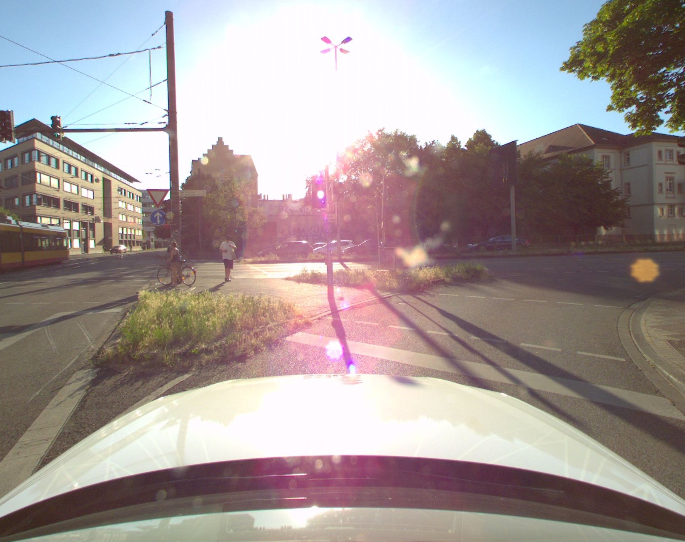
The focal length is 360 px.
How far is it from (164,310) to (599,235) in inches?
2196

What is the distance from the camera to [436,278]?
41.7 ft

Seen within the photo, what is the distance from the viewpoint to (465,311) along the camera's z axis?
311 inches

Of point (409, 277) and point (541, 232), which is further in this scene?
point (541, 232)

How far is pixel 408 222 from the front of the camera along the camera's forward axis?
48278mm

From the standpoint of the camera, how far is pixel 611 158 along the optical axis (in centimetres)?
4799

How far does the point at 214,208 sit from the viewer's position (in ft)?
151

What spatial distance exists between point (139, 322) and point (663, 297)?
11452 mm

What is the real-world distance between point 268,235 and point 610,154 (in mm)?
48117

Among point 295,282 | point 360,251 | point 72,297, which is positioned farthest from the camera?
point 360,251

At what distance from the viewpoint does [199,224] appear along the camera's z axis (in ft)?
140

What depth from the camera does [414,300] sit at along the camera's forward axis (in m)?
9.38

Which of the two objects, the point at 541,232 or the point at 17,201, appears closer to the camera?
the point at 541,232

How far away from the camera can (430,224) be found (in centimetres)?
3986

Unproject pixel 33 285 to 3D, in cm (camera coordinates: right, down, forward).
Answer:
(-1216, 54, 1365)

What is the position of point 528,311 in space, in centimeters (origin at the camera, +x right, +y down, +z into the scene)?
(389, 81, 784)

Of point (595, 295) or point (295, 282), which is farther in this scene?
point (295, 282)

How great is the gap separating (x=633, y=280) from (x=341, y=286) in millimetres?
9821

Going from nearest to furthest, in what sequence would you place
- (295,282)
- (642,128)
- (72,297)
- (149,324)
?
(149,324) < (642,128) < (72,297) < (295,282)

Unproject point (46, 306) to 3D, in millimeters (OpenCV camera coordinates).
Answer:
(-7621, 886, 8998)

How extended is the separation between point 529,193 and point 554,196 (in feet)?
8.35

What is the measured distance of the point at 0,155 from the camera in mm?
59447

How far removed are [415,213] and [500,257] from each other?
24.7 m
